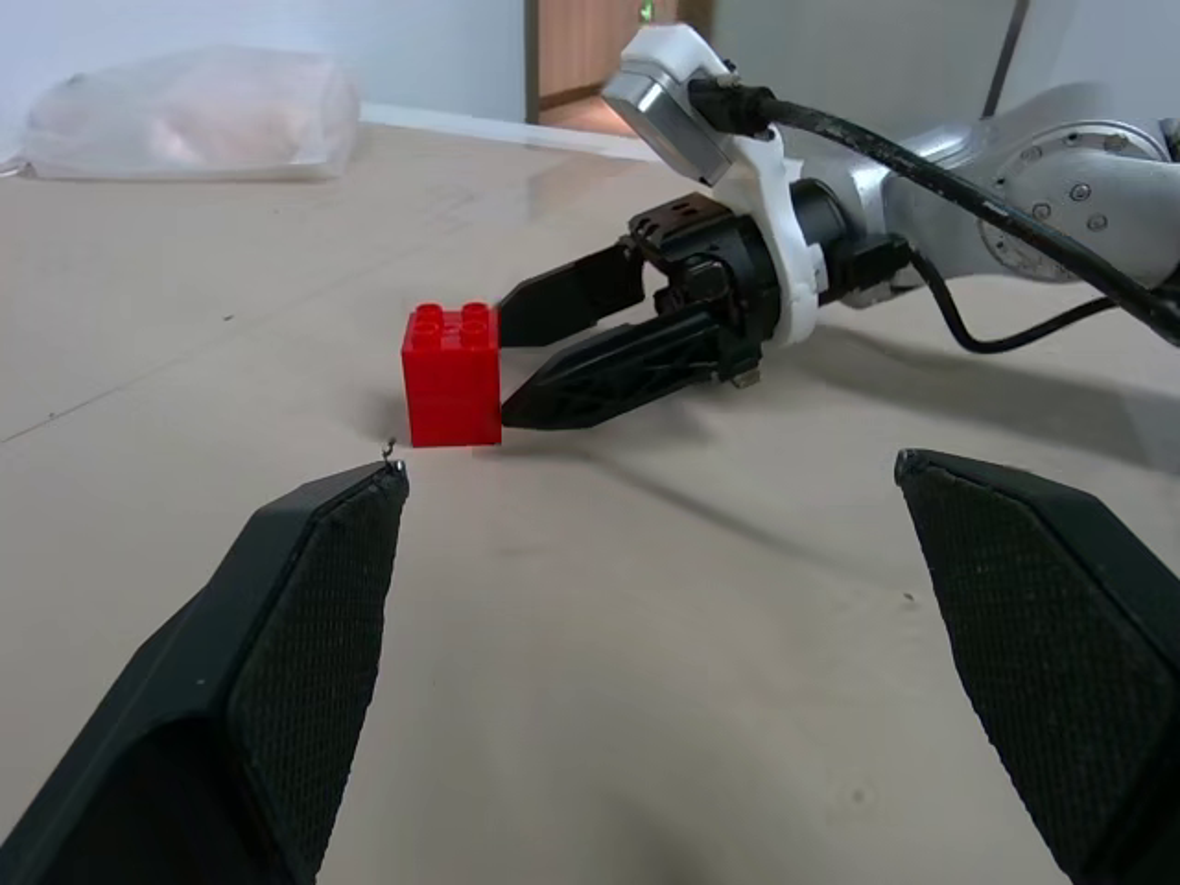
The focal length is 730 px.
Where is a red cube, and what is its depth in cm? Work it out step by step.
Location: (454, 375)
Edges: (450, 310), (450, 445)
Span in the image = 445 − 310 = 135 px
Physical span ≈ 4.8 cm
Depth = focal length × physical span / span in the image = 730 × 4.8 / 135 = 26.0 cm
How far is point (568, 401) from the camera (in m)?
0.234
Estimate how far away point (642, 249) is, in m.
0.269
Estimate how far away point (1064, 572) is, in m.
0.067
